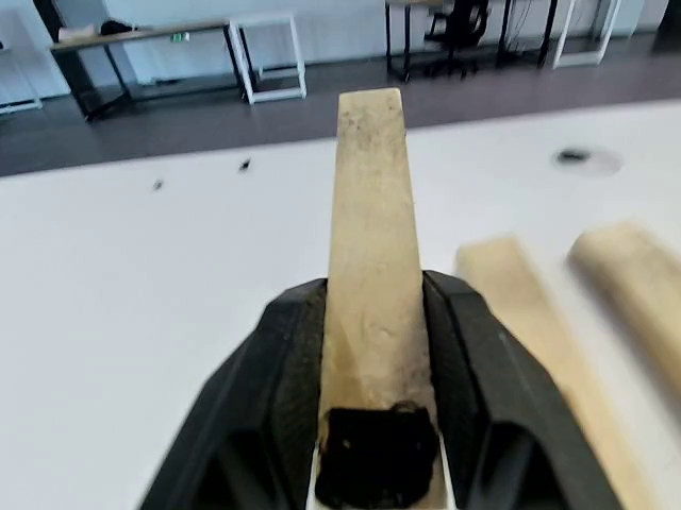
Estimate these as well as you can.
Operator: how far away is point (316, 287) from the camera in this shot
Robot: Looks like 86 millimeters.
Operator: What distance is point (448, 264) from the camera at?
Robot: It's about 266 millimeters away.
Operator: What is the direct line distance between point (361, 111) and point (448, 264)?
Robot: They're about 164 millimeters apart.
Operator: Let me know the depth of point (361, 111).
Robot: I'd say 134 millimeters.
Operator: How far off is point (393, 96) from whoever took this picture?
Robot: Maybe 137 millimeters.
